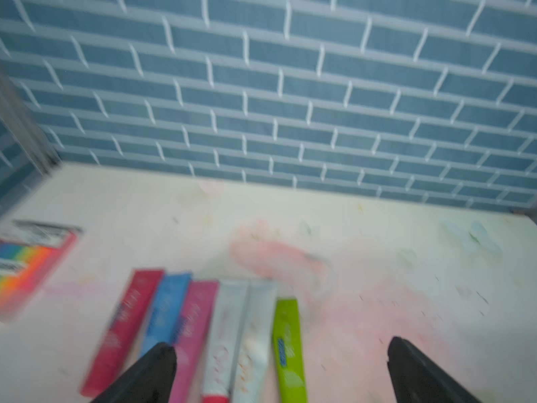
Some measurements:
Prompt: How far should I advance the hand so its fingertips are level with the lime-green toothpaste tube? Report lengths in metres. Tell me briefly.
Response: The lime-green toothpaste tube: 0.133m.

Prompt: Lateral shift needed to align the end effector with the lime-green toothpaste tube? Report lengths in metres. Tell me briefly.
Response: Probably 0.007m to the right.

